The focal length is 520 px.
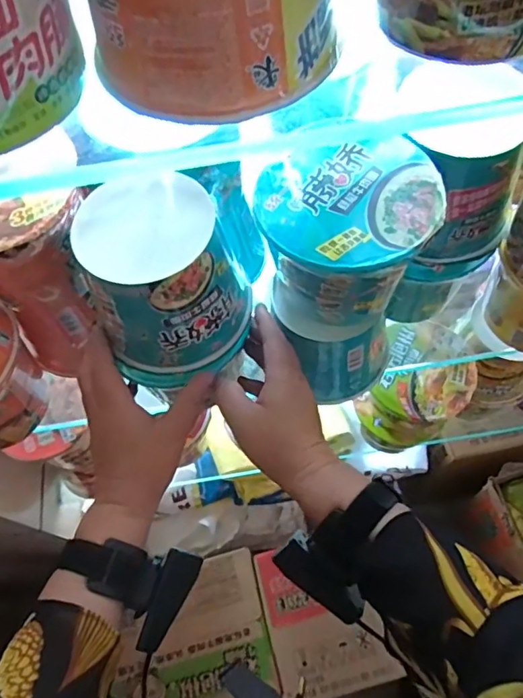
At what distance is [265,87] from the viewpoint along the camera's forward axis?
0.825 ft

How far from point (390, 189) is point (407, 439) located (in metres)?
0.446

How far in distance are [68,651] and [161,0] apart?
1.159 ft

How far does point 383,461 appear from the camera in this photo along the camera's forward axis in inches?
36.90

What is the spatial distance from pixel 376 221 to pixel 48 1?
0.224 meters

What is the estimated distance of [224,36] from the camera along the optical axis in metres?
0.228

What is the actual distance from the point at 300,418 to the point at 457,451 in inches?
25.01

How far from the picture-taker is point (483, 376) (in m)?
0.680

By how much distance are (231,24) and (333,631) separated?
0.846m

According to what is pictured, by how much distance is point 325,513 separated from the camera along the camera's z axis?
0.356 m

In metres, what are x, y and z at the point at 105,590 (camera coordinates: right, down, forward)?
(-0.106, 0.165, 0.353)

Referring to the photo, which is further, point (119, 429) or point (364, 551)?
point (119, 429)

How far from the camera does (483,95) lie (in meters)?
0.403

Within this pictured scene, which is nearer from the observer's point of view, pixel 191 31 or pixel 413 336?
pixel 191 31

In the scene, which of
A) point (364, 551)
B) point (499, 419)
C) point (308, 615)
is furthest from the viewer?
point (499, 419)

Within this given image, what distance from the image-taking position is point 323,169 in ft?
1.242

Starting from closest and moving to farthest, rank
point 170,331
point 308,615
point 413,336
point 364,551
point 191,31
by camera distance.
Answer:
1. point 191,31
2. point 364,551
3. point 170,331
4. point 413,336
5. point 308,615

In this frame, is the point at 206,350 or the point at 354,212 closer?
the point at 354,212

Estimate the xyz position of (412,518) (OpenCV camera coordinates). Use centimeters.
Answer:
(10.0, 11.3, 34.4)

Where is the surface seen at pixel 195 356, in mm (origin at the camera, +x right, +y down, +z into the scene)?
(-54, 6, 423)

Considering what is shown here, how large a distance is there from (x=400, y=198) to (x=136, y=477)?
0.924ft

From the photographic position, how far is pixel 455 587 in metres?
0.306

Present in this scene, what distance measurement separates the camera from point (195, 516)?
3.282ft
